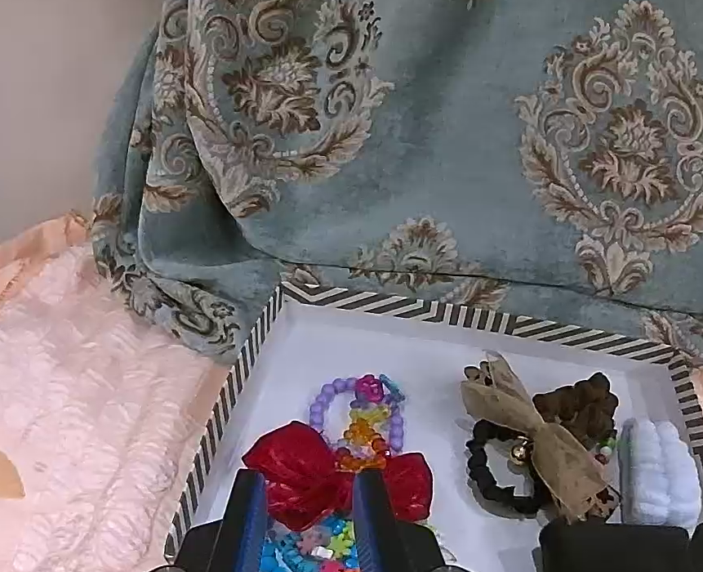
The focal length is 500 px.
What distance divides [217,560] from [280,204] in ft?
1.155

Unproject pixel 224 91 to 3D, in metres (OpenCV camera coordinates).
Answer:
(-0.094, -0.152, 0.359)

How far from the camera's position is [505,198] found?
38.7 centimetres

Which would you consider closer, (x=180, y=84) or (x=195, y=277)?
(x=180, y=84)

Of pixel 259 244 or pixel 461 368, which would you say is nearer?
pixel 461 368

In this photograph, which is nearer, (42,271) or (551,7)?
(551,7)

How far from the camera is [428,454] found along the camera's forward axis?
298 mm

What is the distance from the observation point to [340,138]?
1.258 feet

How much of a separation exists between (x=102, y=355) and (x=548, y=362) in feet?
1.136

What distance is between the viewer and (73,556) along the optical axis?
221mm

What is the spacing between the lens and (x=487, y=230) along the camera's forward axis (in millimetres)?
392

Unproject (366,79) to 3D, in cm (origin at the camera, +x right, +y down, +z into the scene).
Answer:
(1.3, -15.6, 35.7)

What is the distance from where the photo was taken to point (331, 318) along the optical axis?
38.1 cm

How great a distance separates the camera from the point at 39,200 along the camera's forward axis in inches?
20.02

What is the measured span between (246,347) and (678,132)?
39.7cm

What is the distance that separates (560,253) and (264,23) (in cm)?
29.7

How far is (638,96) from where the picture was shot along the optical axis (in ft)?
1.173
